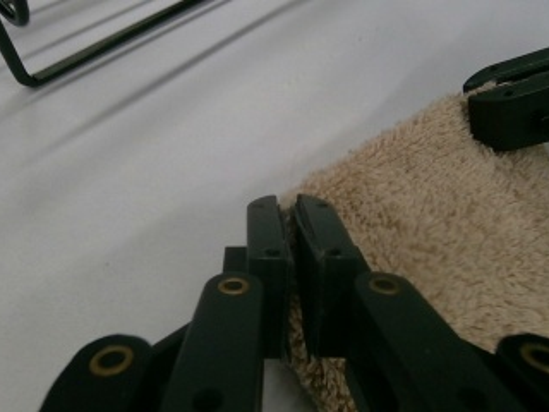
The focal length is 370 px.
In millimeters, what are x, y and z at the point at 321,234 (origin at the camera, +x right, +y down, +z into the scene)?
(10, 6, 82)

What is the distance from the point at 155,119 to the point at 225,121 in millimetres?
26

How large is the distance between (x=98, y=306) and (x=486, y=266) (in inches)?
4.49

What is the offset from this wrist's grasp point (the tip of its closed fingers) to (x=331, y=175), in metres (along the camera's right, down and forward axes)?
(0.017, -0.017, 0.011)

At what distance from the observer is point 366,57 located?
18.0 cm

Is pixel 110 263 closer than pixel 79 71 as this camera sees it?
Yes

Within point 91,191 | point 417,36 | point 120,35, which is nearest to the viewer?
point 91,191

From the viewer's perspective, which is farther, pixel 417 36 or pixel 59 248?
pixel 417 36

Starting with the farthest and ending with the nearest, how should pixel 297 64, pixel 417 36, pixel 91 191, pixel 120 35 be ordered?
pixel 417 36 > pixel 297 64 > pixel 120 35 > pixel 91 191

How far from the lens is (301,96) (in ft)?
0.519

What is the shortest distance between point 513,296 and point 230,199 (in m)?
0.090

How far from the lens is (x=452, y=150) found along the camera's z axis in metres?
0.134

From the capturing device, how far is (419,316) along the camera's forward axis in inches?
2.39

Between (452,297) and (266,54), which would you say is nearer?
(452,297)

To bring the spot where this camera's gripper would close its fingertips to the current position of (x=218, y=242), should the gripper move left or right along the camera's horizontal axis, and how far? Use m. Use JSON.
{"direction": "left", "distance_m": 0.020}

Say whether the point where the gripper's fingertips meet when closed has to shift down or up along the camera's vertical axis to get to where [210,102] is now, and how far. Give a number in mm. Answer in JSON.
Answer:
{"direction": "up", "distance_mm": 48}

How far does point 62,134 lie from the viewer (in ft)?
0.403

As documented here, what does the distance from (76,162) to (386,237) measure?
102 mm

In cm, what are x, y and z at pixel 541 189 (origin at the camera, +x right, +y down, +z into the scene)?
(9.4, -0.6, 13.7)

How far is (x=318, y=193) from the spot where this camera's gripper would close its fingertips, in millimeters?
18

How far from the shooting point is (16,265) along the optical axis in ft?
0.334

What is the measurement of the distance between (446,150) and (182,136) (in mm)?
94

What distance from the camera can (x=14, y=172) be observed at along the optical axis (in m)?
0.113

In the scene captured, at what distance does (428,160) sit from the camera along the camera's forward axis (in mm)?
133

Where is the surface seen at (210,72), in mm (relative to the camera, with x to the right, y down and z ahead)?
(-27, -55, 152)

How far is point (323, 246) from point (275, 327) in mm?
20

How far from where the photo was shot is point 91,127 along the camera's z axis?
12.7cm
